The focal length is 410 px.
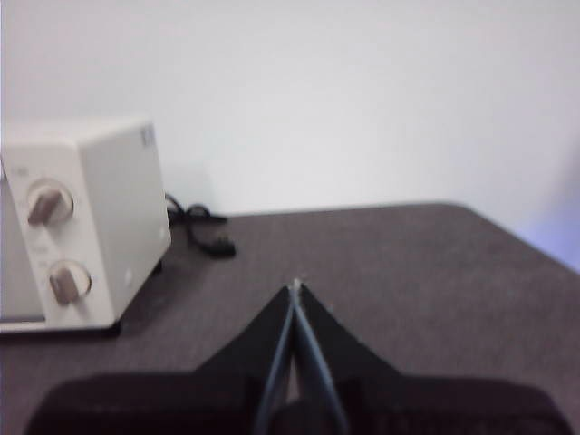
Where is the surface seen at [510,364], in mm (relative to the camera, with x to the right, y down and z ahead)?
(190, 133, 365)

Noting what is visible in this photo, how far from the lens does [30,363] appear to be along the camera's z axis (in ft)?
1.254

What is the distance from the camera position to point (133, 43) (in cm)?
67.0

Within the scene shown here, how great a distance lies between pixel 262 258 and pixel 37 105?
18.36 inches

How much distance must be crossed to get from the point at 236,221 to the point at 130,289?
335mm

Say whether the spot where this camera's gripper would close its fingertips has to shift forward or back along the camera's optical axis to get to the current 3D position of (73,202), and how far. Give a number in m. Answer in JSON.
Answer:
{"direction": "forward", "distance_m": 0.214}

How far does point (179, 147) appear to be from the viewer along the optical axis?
733 millimetres

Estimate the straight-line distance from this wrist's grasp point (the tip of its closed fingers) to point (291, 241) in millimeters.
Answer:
520

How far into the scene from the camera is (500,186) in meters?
0.821

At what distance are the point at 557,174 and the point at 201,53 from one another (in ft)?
2.364

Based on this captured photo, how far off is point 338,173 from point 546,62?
1.389 ft

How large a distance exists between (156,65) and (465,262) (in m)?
0.576

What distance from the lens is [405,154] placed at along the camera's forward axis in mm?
781

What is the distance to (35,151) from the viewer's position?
329mm

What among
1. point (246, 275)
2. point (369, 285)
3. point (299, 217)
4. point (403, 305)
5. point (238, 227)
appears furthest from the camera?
point (299, 217)

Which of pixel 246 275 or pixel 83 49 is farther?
pixel 83 49

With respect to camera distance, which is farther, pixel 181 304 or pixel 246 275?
pixel 246 275

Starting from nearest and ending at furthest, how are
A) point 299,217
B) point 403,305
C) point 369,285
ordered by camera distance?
point 403,305, point 369,285, point 299,217

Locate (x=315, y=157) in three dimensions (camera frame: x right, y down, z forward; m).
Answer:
(0.035, -0.111, 0.766)

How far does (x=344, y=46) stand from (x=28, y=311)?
1.961ft

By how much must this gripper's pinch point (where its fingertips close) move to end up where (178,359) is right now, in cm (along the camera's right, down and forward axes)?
(-11.2, 10.9, 25.1)

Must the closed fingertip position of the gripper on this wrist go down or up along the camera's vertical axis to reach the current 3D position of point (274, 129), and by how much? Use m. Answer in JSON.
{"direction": "up", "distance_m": 0.184}

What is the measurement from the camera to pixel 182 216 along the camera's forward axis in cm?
73.5

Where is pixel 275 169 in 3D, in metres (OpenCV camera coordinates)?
(-0.042, -0.087, 0.766)

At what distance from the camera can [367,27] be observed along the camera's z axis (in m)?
0.696

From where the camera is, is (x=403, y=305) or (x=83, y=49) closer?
(x=403, y=305)

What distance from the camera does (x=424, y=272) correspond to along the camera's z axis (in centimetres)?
53.9
